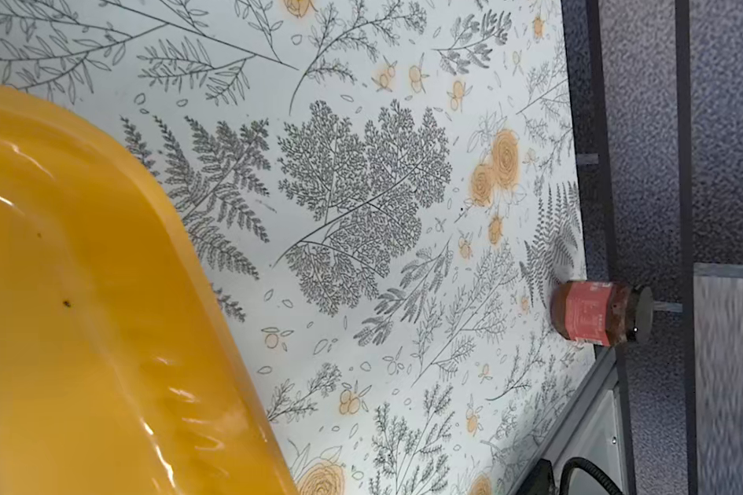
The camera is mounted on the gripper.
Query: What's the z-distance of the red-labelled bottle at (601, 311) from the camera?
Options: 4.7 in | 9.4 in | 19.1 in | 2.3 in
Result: 19.1 in
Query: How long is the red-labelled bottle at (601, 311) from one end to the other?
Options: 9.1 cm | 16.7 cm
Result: 9.1 cm
